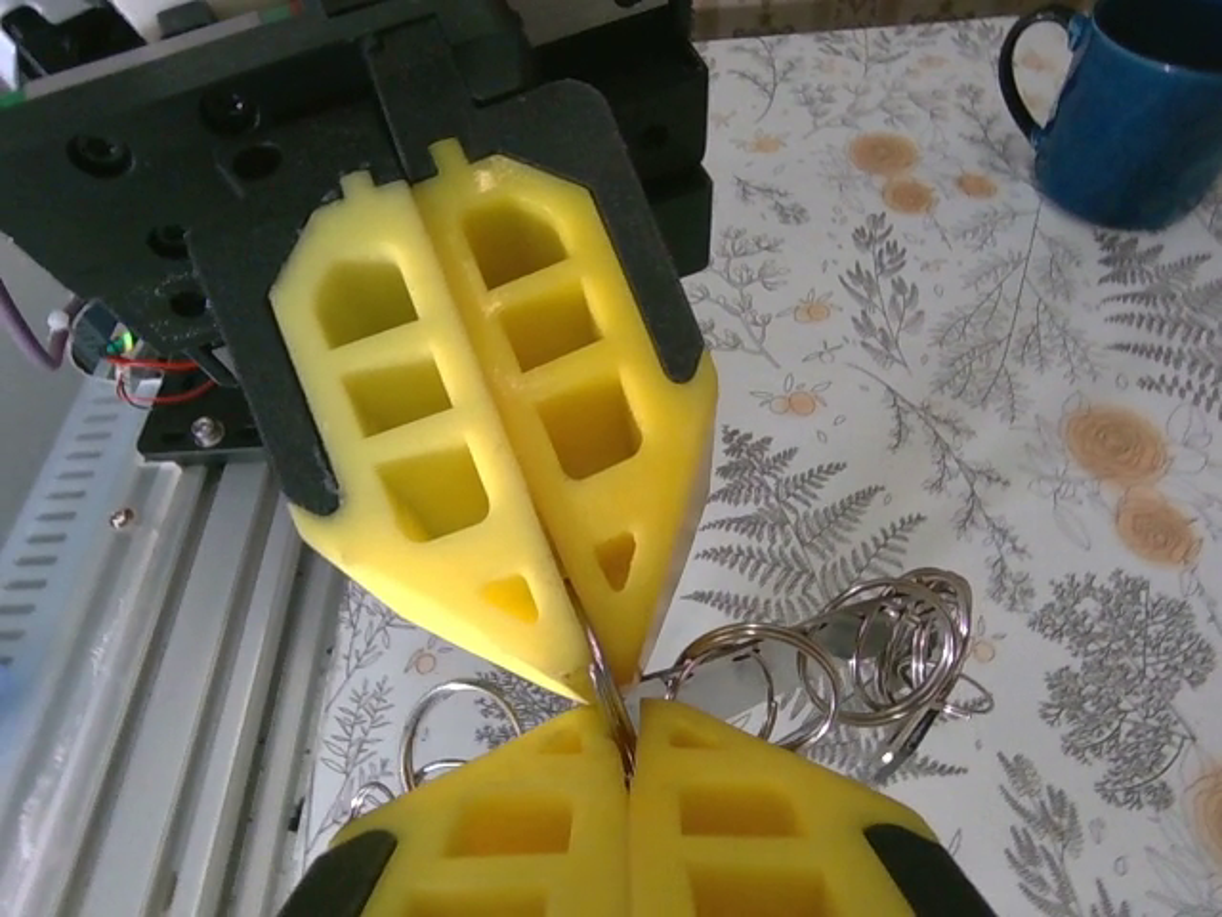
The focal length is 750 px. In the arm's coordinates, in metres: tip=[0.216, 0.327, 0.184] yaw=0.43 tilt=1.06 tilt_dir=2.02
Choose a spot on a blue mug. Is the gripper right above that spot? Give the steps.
Blue mug: pixel (1127, 106)
Where the gripper would land: (645, 887)
Gap right in the image ≈ 0.230 m
Gap up in the image ≈ 0.295 m
Image right, in the arm's axes = (cos(yaw), sin(yaw)) = (cos(0.43), sin(0.43)) = (0.909, 0.417)
Image up, in the arm's axes = (-sin(yaw), cos(yaw)) = (-0.417, 0.909)
Move = gap right × image right + gap up × image up = 0.230 × (0.909, 0.417) + 0.295 × (-0.417, 0.909) = (0.086, 0.364) m
New position = tip + move = (0.216, 0.327) + (0.086, 0.364) = (0.302, 0.691) m
Distance to move = √(0.086² + 0.364²) = 0.374 m
Lined up (within 0.02 m)? 0.374 ≥ 0.02, so no
